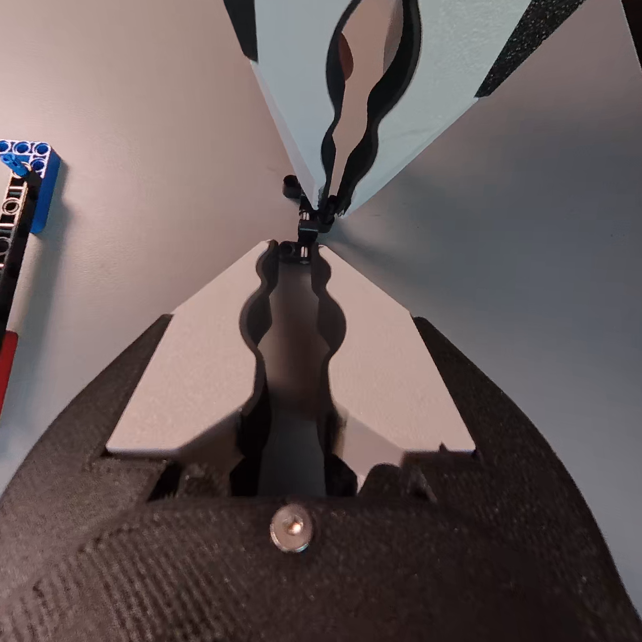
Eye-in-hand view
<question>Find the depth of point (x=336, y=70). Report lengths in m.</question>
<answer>Approx. 0.095 meters.</answer>
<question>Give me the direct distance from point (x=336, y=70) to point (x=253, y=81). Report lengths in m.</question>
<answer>Approx. 0.098 meters.</answer>
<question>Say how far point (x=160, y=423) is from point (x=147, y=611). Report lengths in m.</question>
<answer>Approx. 0.029 meters.</answer>
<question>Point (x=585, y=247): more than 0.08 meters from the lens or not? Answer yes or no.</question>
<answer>Yes.</answer>
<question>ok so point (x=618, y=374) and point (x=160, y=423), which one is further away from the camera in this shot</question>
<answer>Point (x=618, y=374).</answer>
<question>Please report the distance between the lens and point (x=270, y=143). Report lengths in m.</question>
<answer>Approx. 0.164 meters.</answer>
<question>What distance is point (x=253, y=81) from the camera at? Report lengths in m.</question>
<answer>Approx. 0.169 meters.</answer>
